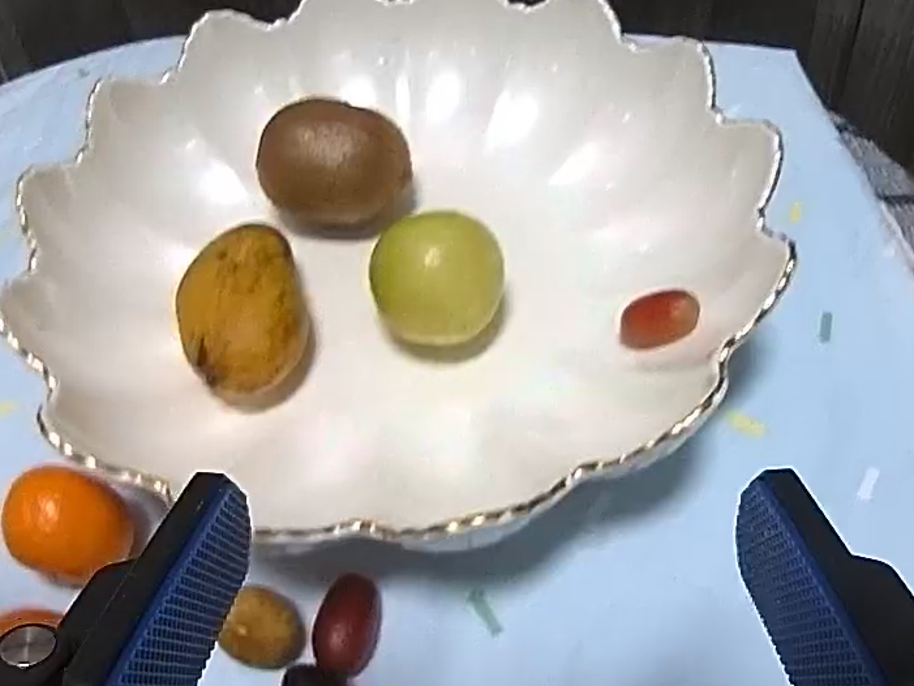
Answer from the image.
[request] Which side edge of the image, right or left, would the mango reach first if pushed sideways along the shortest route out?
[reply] left
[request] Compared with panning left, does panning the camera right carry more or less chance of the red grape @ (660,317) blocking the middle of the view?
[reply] more
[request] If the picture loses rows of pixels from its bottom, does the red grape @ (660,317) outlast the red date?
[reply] yes
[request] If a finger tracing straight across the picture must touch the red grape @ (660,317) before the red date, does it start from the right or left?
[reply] right
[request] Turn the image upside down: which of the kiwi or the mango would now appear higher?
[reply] the mango
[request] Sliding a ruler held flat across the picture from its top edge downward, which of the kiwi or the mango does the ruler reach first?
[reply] the kiwi
